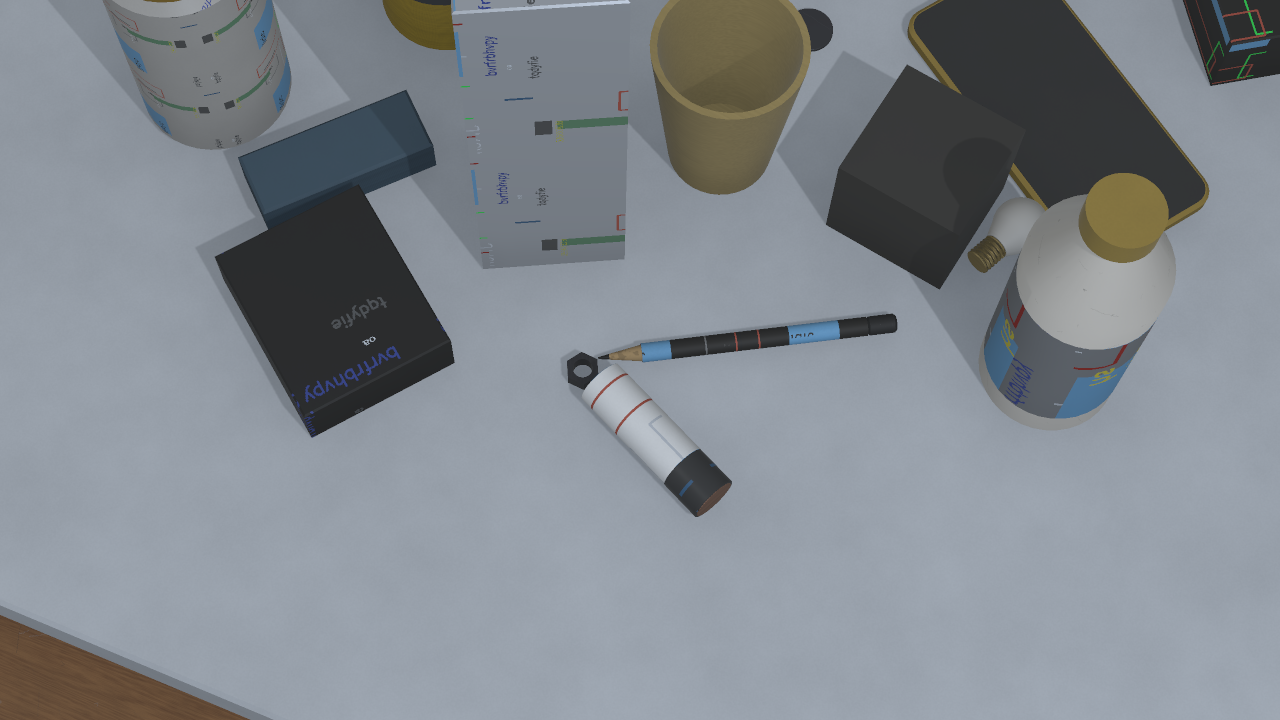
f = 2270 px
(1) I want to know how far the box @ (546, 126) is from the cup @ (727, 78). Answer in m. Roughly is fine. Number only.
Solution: 0.15
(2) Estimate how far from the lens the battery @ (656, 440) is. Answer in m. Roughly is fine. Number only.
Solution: 0.93
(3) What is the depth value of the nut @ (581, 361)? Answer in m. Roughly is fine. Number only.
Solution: 0.96
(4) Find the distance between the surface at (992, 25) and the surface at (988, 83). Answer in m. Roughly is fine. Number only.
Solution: 0.03
